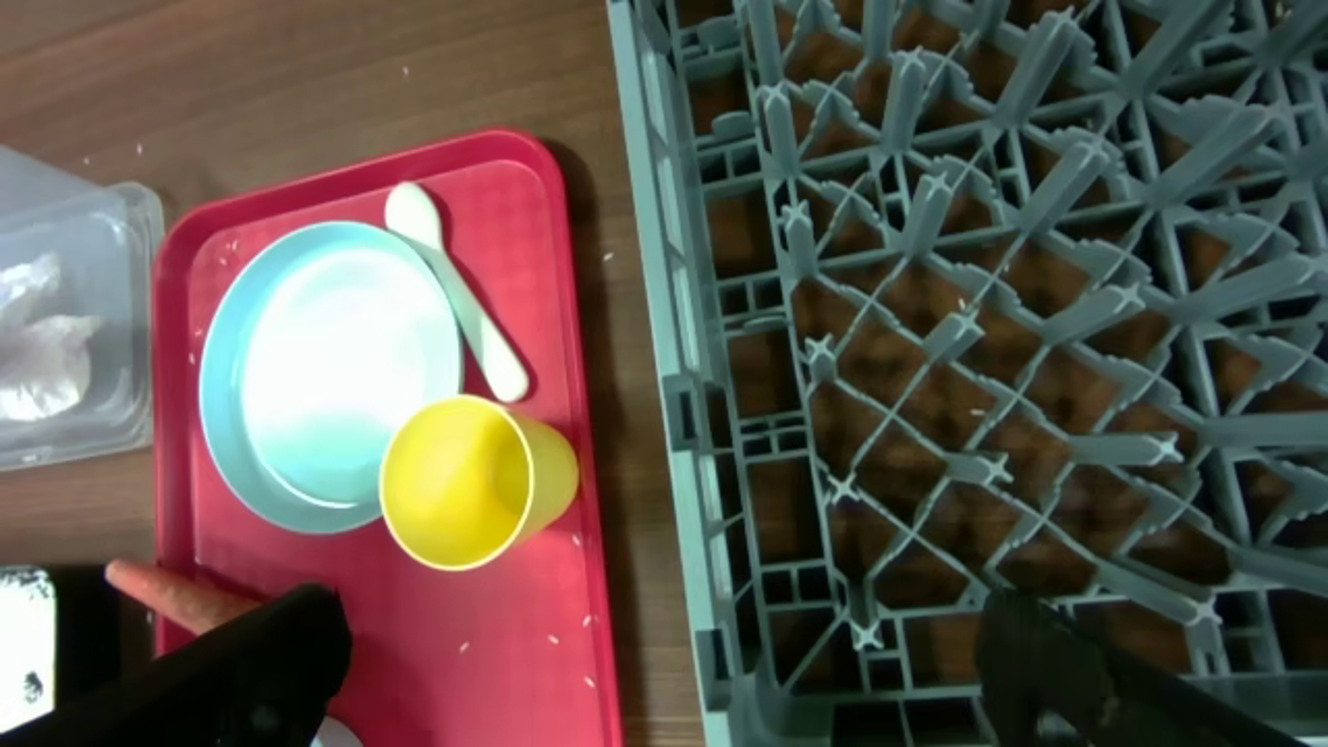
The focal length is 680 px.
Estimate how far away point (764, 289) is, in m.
0.34
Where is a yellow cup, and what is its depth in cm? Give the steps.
Position in the image: (478, 488)
Edge pixels: (430, 407), (514, 543)
Size in the image = sqrt((514 - 430)^2 + (543 - 407)^2) = 160 px
Real size ≈ 8.0 cm
Depth = focal length * real size / size in the image = 680 * 8.0 / 160 = 34.0 cm
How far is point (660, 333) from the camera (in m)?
0.26
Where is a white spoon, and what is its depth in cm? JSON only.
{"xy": [411, 214], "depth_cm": 40.1}
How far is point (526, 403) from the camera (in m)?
0.38
